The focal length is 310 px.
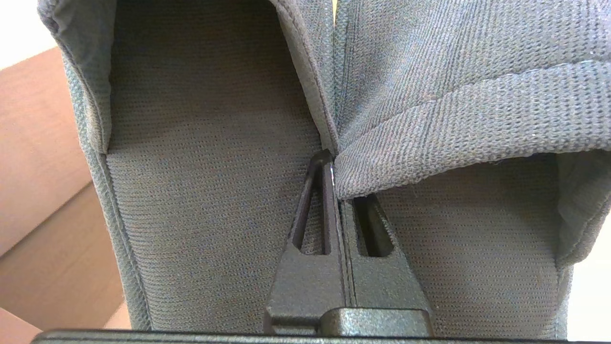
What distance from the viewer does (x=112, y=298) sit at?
0.73m

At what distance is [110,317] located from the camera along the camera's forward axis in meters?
0.70

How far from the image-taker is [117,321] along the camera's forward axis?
0.70m
